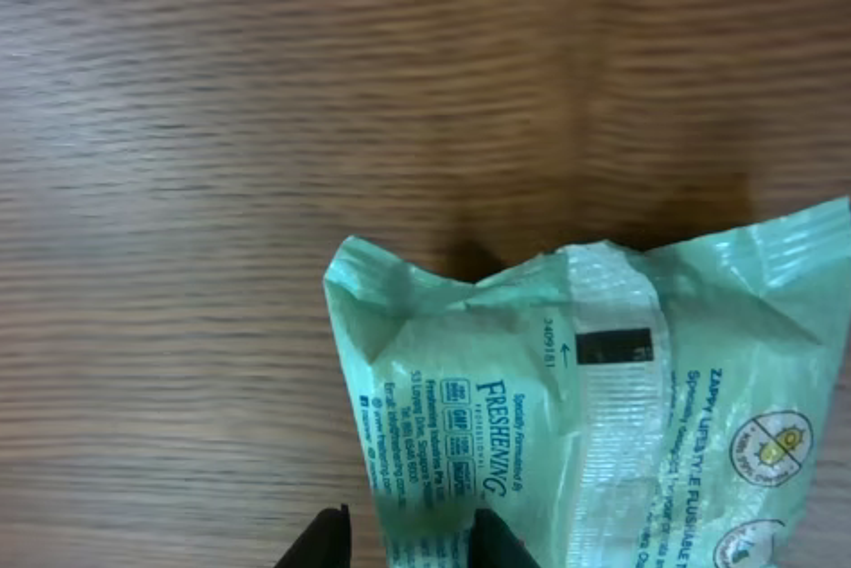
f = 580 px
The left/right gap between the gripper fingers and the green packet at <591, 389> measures 2.7 centimetres to the right.
